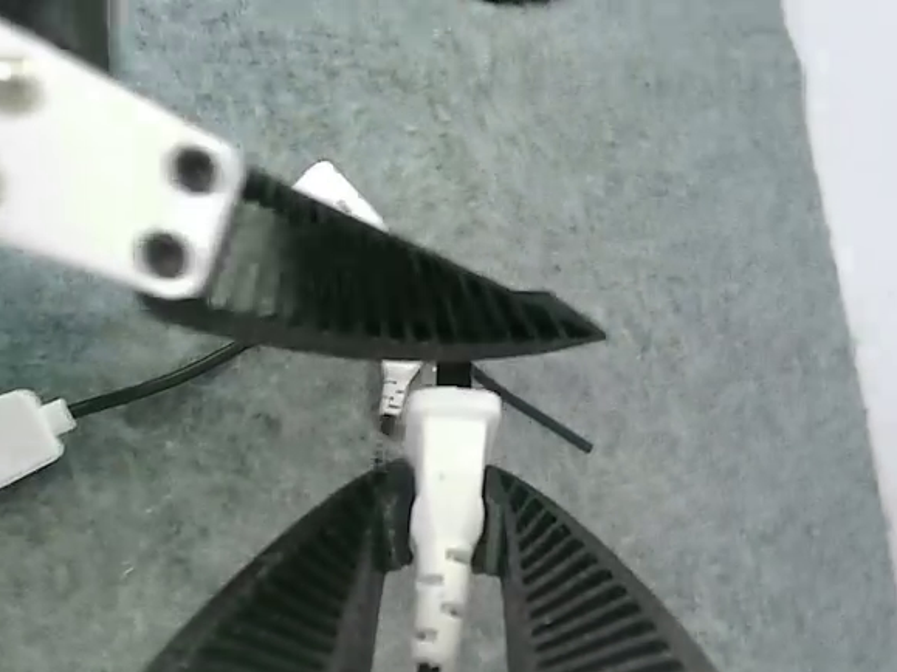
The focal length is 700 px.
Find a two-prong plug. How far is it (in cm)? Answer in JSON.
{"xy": [446, 465], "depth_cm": 12.5}
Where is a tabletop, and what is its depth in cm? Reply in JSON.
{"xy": [683, 234], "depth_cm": 41.7}
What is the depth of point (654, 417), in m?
0.391
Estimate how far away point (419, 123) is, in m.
0.344
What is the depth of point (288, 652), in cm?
8.4
